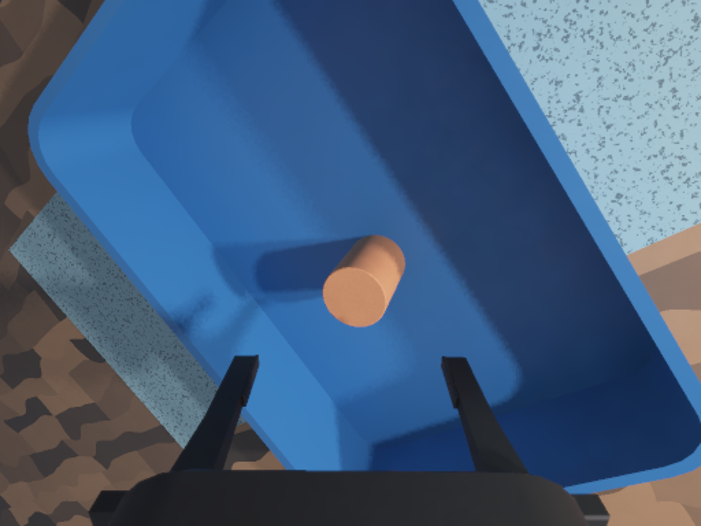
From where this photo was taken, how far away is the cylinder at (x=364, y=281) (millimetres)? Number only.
201
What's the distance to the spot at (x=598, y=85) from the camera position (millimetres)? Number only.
184
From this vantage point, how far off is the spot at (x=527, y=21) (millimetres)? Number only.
182
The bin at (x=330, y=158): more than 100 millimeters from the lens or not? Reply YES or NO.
YES
